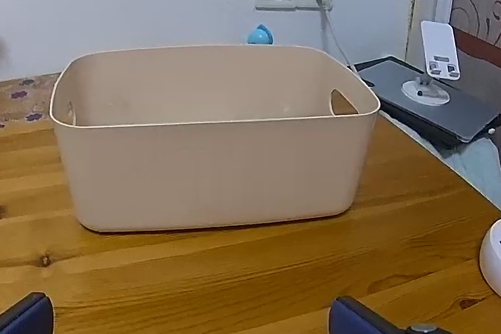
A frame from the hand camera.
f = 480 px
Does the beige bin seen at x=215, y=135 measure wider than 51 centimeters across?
no
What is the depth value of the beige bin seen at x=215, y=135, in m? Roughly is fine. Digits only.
0.38
